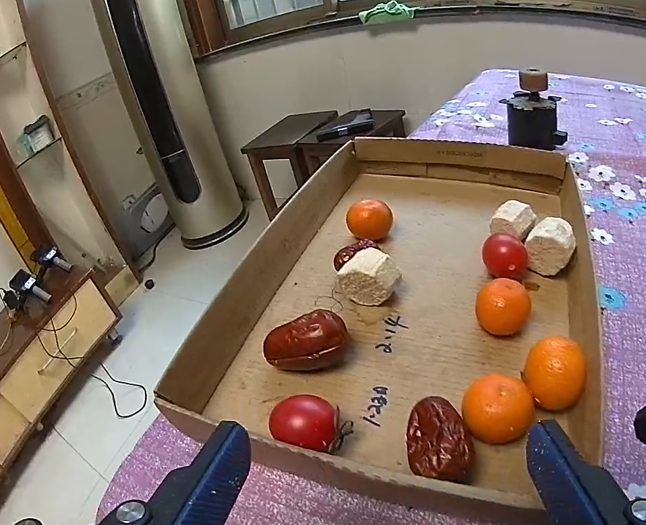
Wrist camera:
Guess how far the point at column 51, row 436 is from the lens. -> The point at column 51, row 436 sits about 1.26 metres away.
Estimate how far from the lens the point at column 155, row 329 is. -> The camera is 1.60 metres from the point at column 155, row 329.
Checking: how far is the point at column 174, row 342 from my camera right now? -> It's 1.50 metres away.
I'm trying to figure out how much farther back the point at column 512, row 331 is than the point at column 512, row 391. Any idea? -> 0.05 metres, approximately.
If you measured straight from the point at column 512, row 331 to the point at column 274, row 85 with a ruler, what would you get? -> Best guess: 1.79 metres.
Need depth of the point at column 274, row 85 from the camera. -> 1.76 metres from the camera.
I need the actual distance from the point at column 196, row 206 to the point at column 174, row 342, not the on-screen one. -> I'd say 0.70 metres.
